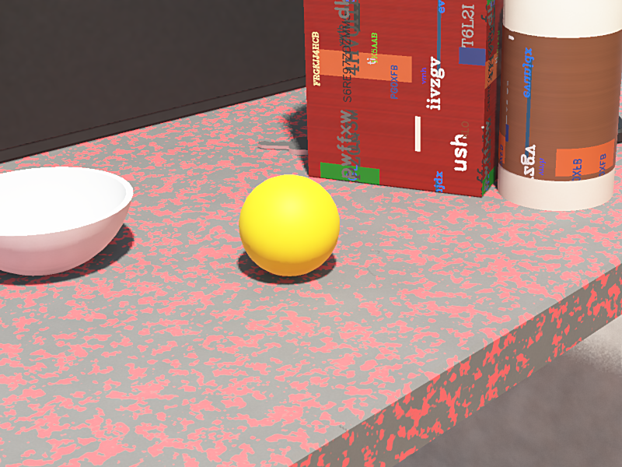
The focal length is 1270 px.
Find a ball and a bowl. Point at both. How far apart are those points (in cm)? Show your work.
Ball: pixel (289, 225), depth ≈ 51.6 cm
Bowl: pixel (58, 208), depth ≈ 59.0 cm
Gap across the image ≈ 10.9 cm
Depth gap = 59.0 - 51.6 = 7.4 cm
Total distance = √(gap across the image² + depth gap²) = √(10.9² + 7.4²) = 13.2 cm
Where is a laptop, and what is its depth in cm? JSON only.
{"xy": [137, 64], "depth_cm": 71.7}
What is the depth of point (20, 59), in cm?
66.9
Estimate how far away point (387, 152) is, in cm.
63.1
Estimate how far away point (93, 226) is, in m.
0.53
